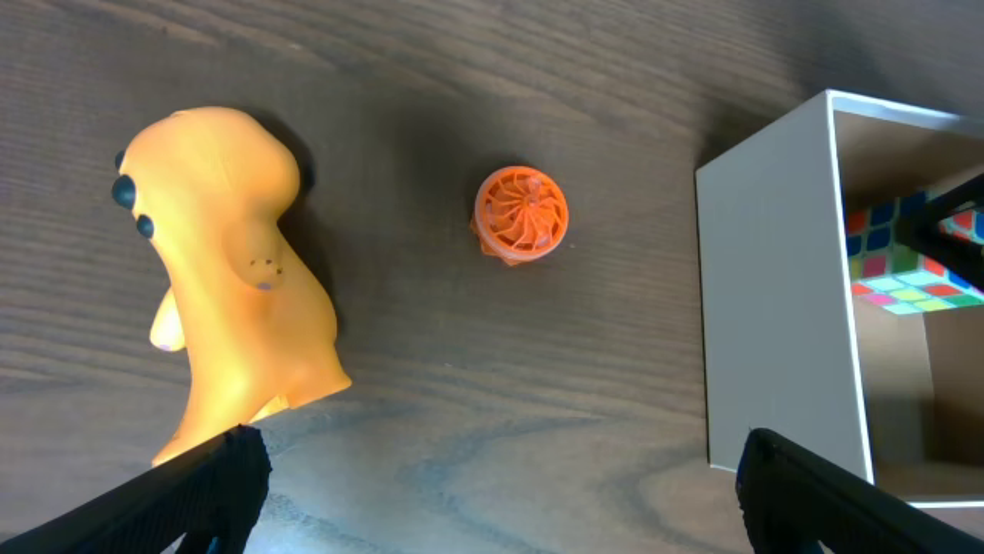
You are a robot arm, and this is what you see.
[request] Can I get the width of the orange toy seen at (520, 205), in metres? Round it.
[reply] 0.05
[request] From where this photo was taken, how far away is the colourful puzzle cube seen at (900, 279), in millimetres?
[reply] 298
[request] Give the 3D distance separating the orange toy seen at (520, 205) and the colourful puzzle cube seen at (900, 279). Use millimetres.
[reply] 236
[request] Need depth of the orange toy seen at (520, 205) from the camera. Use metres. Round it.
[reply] 0.27
